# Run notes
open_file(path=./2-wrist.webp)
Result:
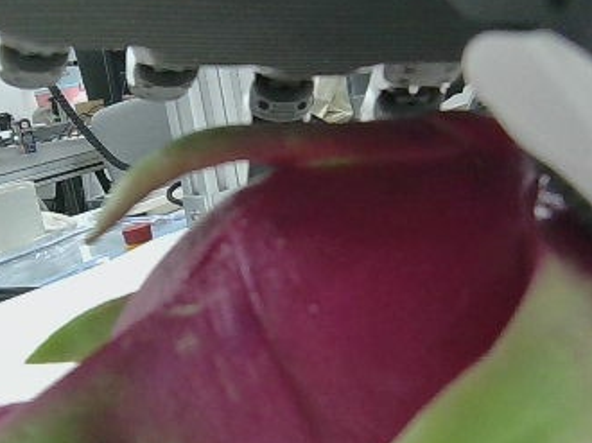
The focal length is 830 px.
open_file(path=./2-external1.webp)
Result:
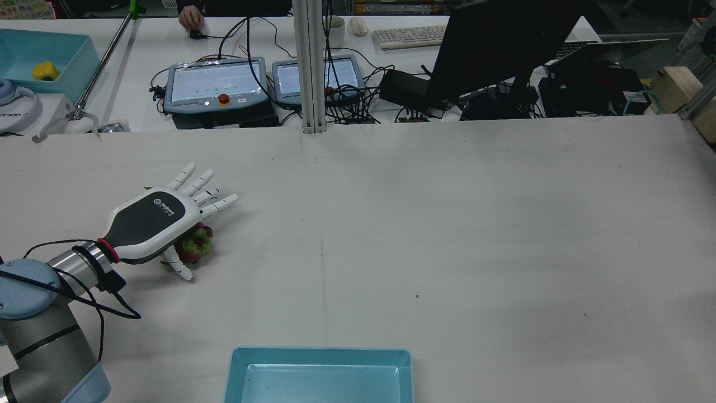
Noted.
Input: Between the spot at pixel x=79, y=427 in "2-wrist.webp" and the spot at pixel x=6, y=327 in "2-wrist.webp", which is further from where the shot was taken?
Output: the spot at pixel x=6, y=327 in "2-wrist.webp"
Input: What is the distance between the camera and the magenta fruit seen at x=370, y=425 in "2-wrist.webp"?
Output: roughly 93 mm
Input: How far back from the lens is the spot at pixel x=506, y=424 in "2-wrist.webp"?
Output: roughly 89 mm
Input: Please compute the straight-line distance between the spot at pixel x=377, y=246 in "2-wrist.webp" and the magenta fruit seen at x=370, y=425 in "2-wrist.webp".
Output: roughly 21 mm
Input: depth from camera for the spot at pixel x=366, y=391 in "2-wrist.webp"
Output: roughly 94 mm
